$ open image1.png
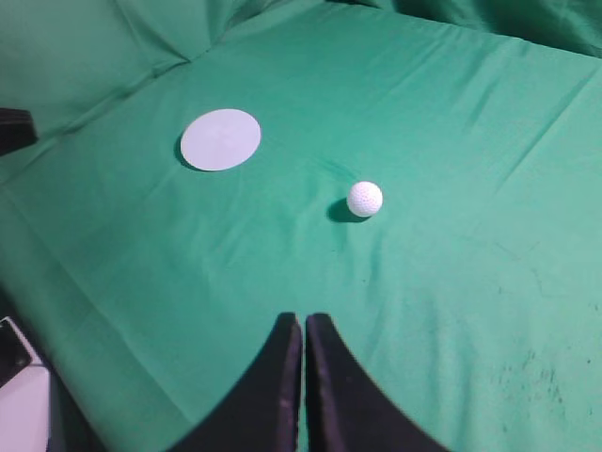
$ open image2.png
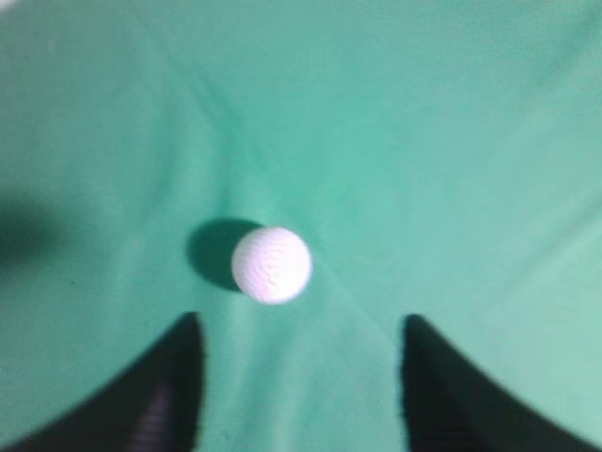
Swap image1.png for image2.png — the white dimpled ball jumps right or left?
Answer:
left
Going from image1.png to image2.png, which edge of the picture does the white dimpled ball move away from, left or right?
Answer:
right
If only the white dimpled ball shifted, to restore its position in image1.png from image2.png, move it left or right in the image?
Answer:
right
